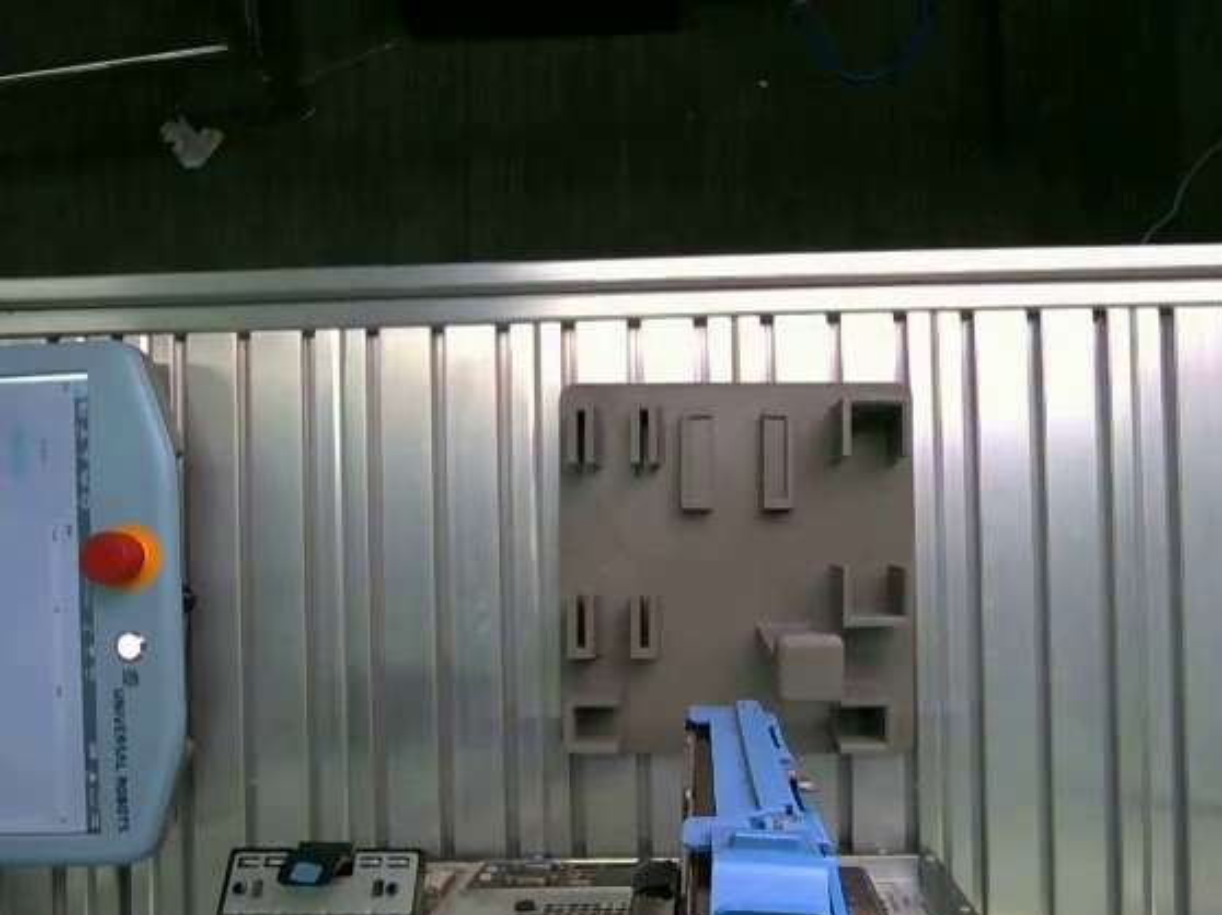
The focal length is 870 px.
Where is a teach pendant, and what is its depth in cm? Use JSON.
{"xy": [77, 614], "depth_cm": 48.1}
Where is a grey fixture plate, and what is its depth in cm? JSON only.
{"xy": [736, 568], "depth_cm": 50.5}
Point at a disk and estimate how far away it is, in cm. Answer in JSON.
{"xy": [756, 843], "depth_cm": 13.5}
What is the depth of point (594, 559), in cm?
50.7
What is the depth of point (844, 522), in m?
0.505
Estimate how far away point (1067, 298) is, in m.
0.514
